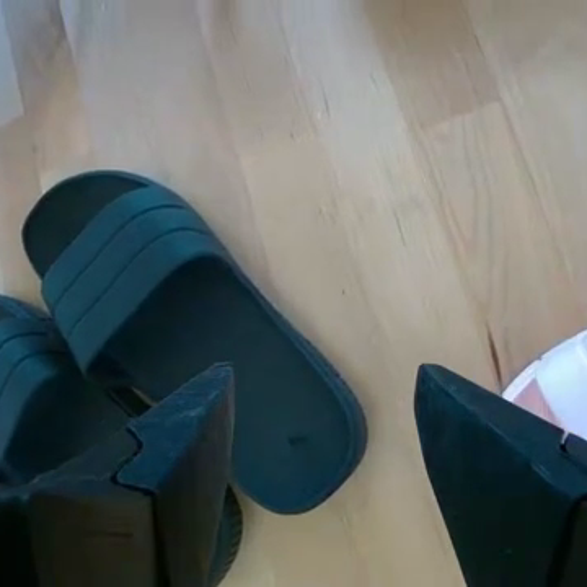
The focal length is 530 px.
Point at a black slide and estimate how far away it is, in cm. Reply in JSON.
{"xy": [157, 307], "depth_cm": 26.1}
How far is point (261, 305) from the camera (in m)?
0.27
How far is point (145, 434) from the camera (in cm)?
7.3
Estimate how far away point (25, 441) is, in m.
0.28
